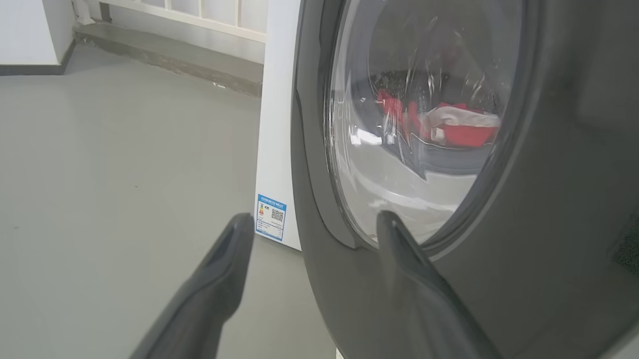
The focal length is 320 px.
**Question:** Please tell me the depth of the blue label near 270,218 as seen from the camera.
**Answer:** 70.8 centimetres

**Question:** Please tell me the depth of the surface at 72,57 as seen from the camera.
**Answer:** 154.9 centimetres

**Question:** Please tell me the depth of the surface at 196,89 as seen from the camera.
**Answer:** 144.3 centimetres

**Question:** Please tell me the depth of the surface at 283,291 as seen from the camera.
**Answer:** 66.4 centimetres

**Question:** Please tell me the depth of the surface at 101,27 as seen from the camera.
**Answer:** 161.8 centimetres

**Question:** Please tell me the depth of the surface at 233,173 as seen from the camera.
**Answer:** 97.1 centimetres

